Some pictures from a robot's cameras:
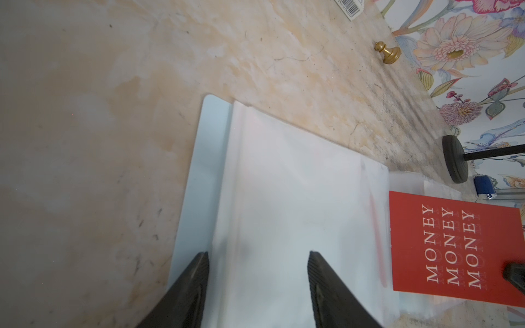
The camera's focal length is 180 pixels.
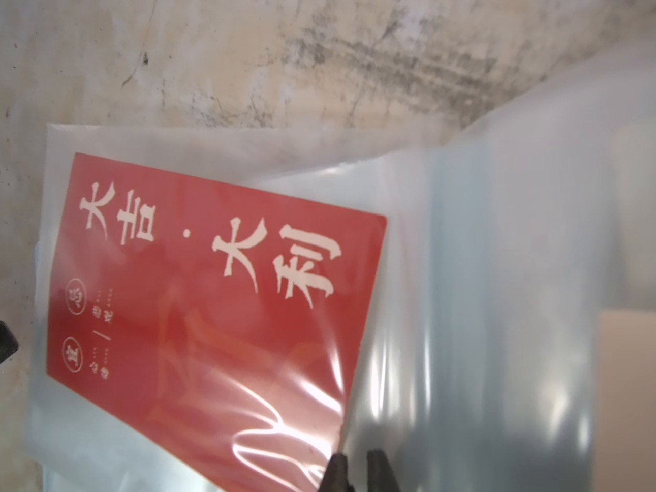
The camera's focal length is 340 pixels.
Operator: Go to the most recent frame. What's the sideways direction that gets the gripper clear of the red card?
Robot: right
